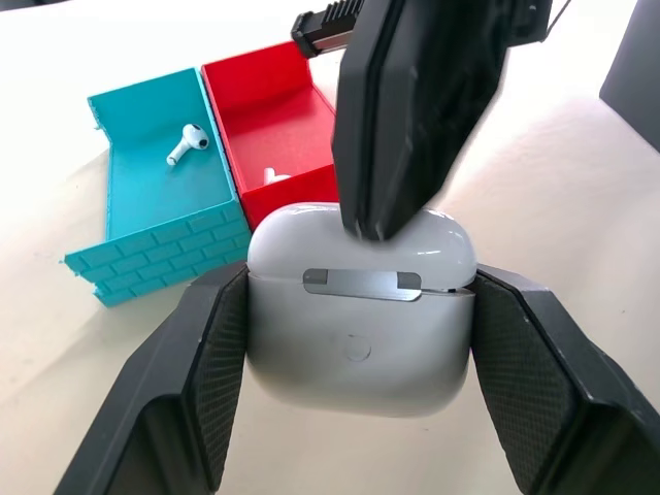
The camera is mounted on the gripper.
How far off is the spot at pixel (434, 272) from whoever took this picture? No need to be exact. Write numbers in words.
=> Nine centimetres
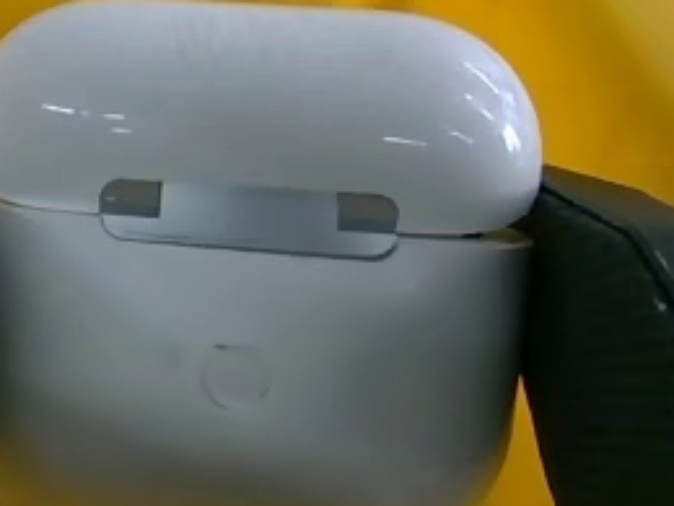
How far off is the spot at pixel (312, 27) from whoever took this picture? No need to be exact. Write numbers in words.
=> Nine centimetres
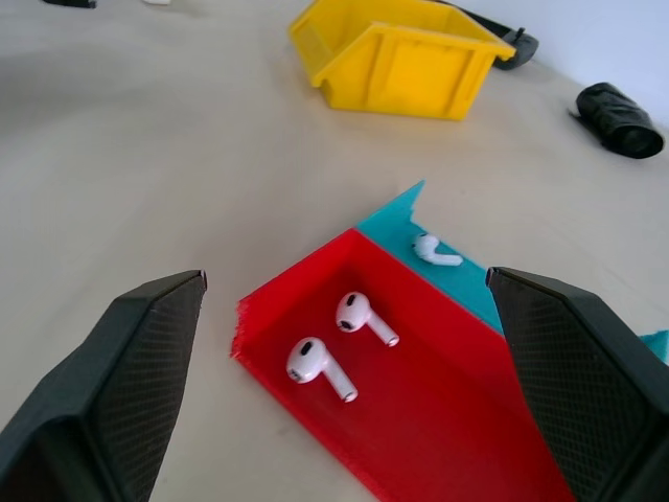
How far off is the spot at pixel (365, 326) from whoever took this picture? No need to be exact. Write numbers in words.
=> Twenty centimetres
